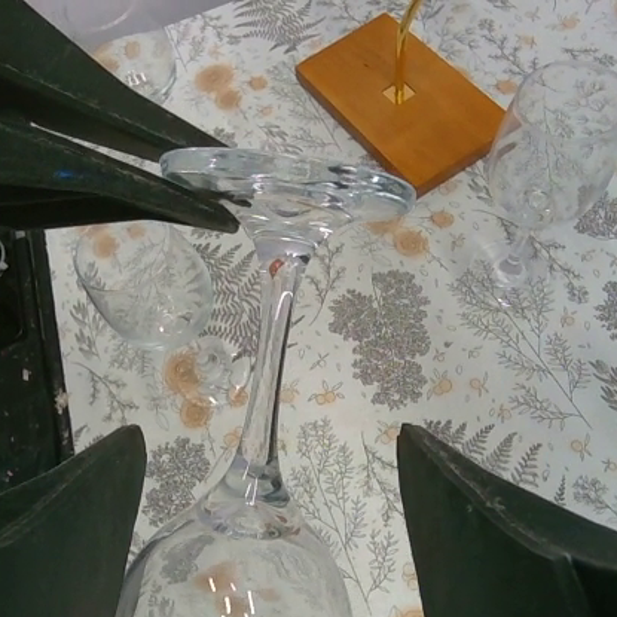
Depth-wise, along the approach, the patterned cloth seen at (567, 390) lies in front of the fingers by 20.2cm.
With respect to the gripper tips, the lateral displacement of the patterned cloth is 23.3cm to the right.
